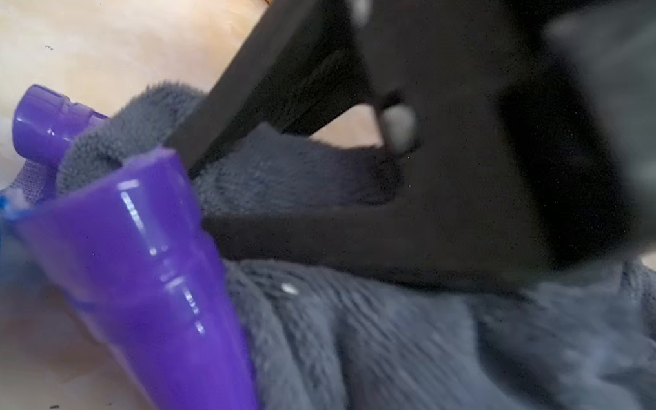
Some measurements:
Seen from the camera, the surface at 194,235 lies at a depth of 6.7 centimeters.
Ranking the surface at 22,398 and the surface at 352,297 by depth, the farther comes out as the surface at 22,398.
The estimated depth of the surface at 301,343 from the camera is 7.2 centimeters.
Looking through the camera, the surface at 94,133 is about 9.4 centimeters away.
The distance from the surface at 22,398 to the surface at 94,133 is 6.7 centimeters.
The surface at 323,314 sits 7.5 centimeters from the camera.
